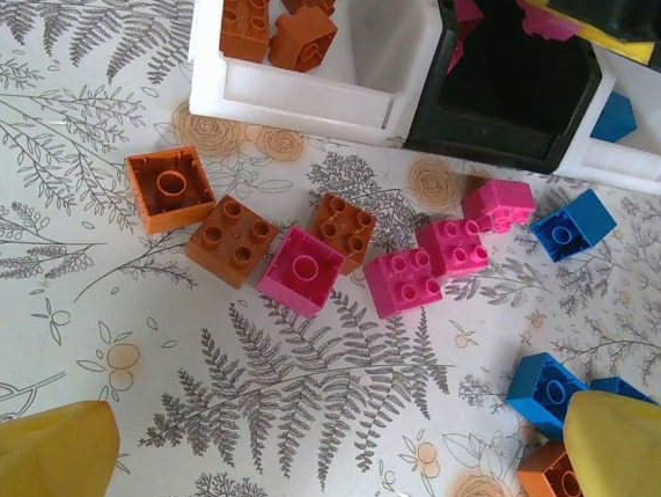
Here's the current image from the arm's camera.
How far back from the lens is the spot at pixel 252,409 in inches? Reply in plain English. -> The image puts the spot at pixel 252,409 at a depth of 8 in.
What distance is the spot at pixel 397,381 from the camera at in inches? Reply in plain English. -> From the lens, the spot at pixel 397,381 is about 9 in away.
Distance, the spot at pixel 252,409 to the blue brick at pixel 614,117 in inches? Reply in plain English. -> The direct distance between the spot at pixel 252,409 and the blue brick at pixel 614,117 works out to 14 in.
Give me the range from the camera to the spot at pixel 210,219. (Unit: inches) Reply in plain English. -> Along the camera's viewing axis, the spot at pixel 210,219 is 8 in out.
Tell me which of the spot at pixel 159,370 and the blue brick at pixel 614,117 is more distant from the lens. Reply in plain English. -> Ranking the spot at pixel 159,370 and the blue brick at pixel 614,117 by depth, the farther comes out as the blue brick at pixel 614,117.
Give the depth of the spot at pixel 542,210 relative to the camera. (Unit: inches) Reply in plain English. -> As far as I can tell, the spot at pixel 542,210 is 13 in from the camera.
